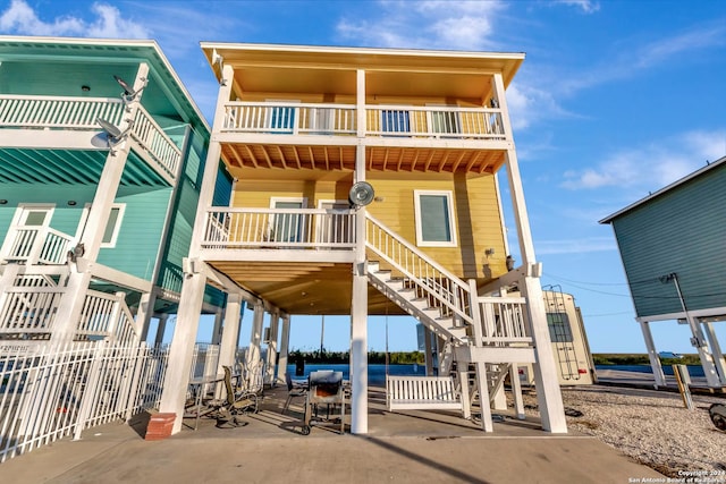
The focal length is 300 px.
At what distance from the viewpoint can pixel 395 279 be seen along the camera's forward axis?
26.1 ft

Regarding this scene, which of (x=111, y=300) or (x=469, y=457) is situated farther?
(x=111, y=300)

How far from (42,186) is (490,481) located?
51.7ft

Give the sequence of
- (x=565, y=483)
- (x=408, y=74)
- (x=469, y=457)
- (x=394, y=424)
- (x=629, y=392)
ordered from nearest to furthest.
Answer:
1. (x=565, y=483)
2. (x=469, y=457)
3. (x=394, y=424)
4. (x=408, y=74)
5. (x=629, y=392)

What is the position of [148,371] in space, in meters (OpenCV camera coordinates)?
(-5.53, 3.33, 7.68)

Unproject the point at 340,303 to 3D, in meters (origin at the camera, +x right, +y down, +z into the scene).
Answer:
(-0.93, 2.58, 12.55)

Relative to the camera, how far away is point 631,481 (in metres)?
4.06

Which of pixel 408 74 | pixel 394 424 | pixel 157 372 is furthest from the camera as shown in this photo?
pixel 408 74

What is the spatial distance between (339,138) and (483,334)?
6219 millimetres

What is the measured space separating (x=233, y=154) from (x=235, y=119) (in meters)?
1.02

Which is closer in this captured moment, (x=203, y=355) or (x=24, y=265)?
(x=24, y=265)

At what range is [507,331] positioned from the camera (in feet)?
22.3

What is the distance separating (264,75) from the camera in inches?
387

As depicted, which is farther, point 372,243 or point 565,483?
point 372,243

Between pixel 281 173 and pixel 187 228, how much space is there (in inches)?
199

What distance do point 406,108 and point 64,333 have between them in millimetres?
9900

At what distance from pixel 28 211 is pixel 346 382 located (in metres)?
12.6

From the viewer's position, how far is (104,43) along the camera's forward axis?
9.19 meters

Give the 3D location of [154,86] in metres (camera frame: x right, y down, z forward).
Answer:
(-7.49, -5.59, 10.73)

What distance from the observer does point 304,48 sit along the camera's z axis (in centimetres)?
891

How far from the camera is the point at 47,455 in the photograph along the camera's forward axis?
4.77m

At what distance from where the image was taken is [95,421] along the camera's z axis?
6.35m

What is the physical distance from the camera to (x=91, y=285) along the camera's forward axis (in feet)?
32.7
